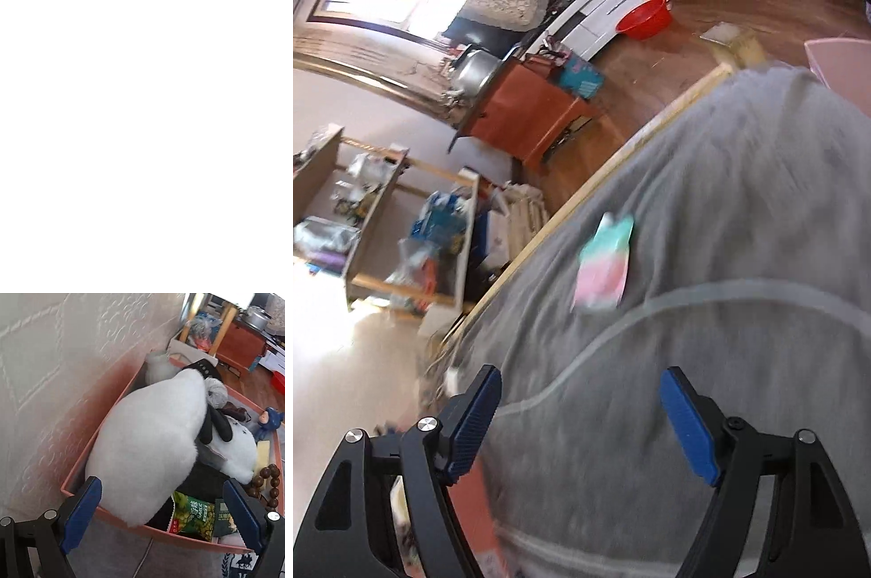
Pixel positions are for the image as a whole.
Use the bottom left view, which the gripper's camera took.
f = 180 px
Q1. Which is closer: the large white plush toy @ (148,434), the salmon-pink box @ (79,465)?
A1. large white plush toy

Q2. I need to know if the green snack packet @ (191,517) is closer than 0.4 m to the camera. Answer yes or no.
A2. Yes

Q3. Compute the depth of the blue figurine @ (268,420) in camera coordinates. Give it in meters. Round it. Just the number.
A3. 0.30

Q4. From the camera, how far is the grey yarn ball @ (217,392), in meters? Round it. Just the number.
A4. 0.29

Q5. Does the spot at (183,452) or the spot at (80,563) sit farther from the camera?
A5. spot at (80,563)

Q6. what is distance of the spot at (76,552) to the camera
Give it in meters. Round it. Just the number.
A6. 0.22

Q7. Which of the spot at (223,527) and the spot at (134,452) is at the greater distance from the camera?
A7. spot at (223,527)

